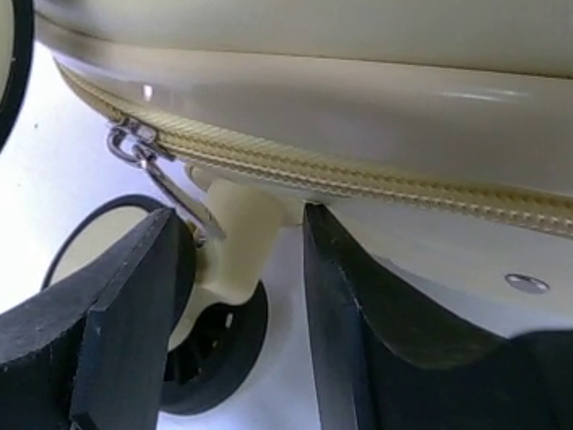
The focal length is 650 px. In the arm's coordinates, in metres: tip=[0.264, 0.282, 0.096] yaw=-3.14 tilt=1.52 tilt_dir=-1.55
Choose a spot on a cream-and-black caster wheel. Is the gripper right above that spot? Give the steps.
Cream-and-black caster wheel: pixel (213, 362)
Going straight down, the gripper lands at: (236, 219)
Gap right in the picture ≈ -0.023 m
Gap up in the picture ≈ -0.018 m
Picture right, in the arm's axes = (cos(yaw), sin(yaw)) = (cos(-3.14), sin(-3.14)) = (-1.000, -0.002)
Picture up, in the arm's axes = (-sin(yaw), cos(yaw)) = (0.002, -1.000)
Move = gap right × picture right + gap up × picture up = -0.023 × (-1.000, -0.002) + (-0.018) × (0.002, -1.000) = (0.023, 0.018) m
New position = tip + move = (0.264, 0.282) + (0.023, 0.018) = (0.287, 0.300) m
Length of the move = √(0.023² + 0.018²) = 0.029 m
Lined up (within 0.02 m)? 0.029 ≥ 0.02, so no
